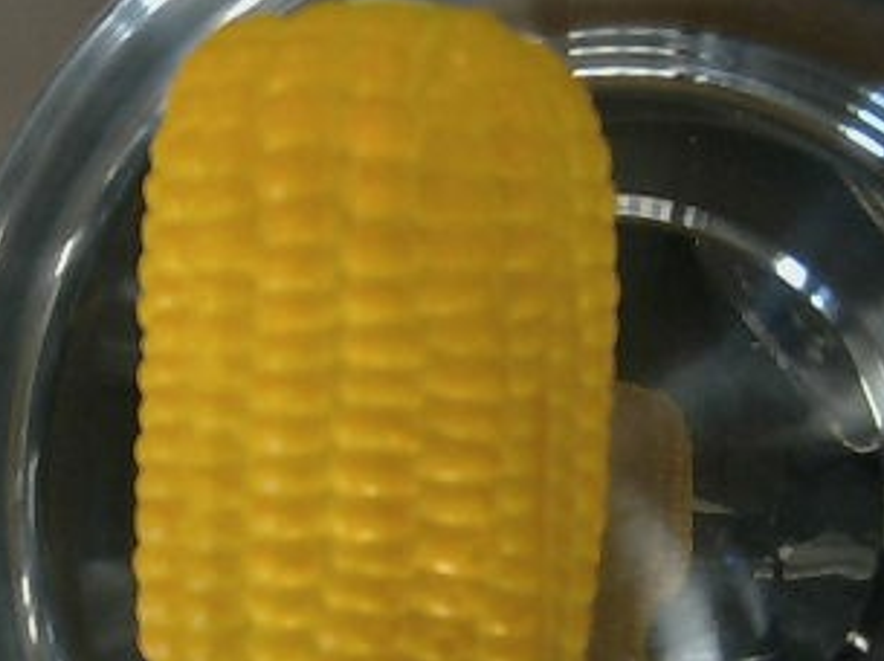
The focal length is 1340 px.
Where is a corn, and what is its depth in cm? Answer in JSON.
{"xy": [378, 256], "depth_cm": 12.7}
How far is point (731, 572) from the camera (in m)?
0.309
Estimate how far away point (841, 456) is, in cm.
30.3
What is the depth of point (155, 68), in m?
0.275
